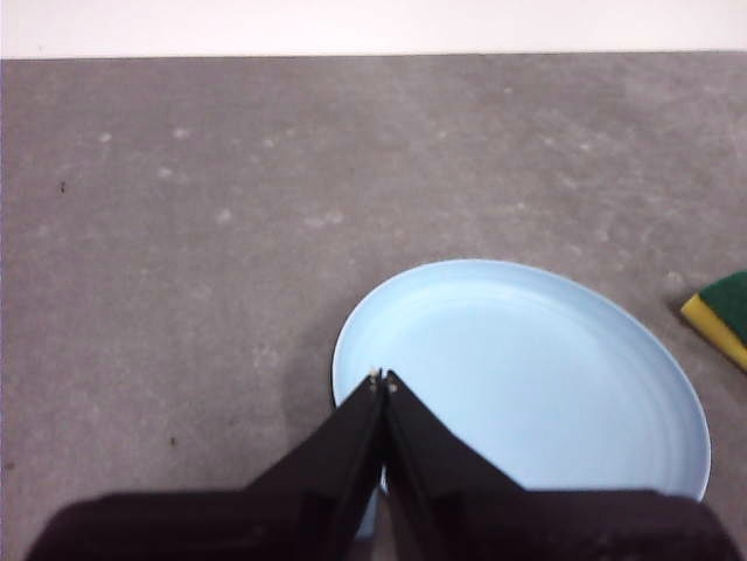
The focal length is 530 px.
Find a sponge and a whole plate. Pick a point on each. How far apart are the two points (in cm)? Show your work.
Sponge: at (717, 310), depth: about 35.6 cm
Whole plate: at (540, 373), depth: about 32.7 cm
Gap across the image: about 13.1 cm
Depth gap = 35.6 - 32.7 = 2.9 cm
Distance = sqrt(gap across the image^2 + depth gap^2) = sqrt(13.1^2 + 2.9^2) = 13.4 cm
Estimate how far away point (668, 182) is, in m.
0.543
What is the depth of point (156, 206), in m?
0.416
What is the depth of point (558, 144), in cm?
58.0
